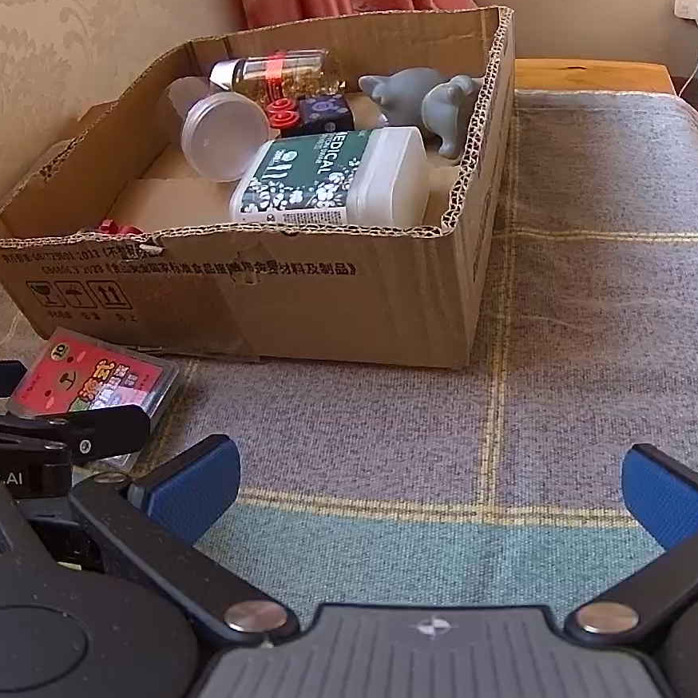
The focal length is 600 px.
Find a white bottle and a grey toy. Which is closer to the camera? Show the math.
White bottle: at (366, 178), depth ≈ 25.5 cm
Grey toy: at (419, 99), depth ≈ 32.3 cm
Compare the depths: 25.5 < 32.3
Closer to the camera: white bottle
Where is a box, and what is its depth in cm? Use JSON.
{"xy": [215, 290], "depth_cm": 23.4}
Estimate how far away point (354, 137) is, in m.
0.277
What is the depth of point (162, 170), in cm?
37.7
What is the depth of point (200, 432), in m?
0.248
